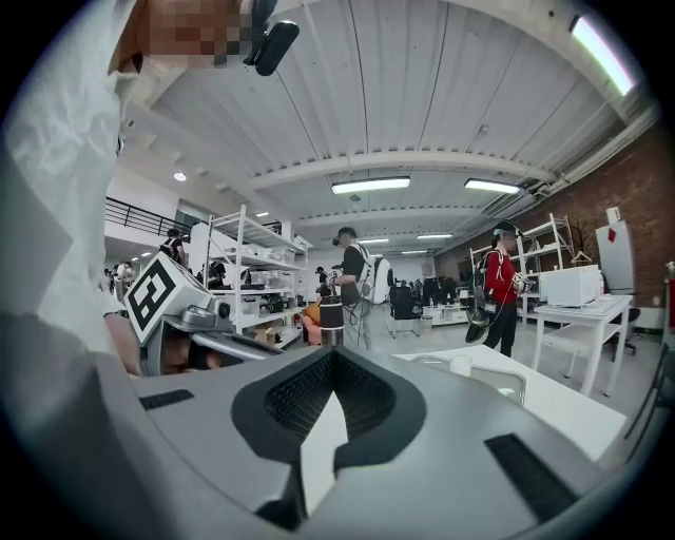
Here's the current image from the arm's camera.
the spot at (321, 159) distance to camera: 214 cm.
estimated depth of the spot at (447, 164): 182 cm.
depth at the spot at (259, 190): 261 cm.
distance from camera to the spot at (421, 213): 370 cm.
real distance the spot at (259, 190) to the spot at (421, 213): 376 cm.
more distant of the spot at (272, 237) / the spot at (272, 193): The spot at (272, 193).
the spot at (272, 193) ↔ the spot at (447, 164) distance: 315 cm.
sensor-to-spot at (290, 311) distance: 272 cm.
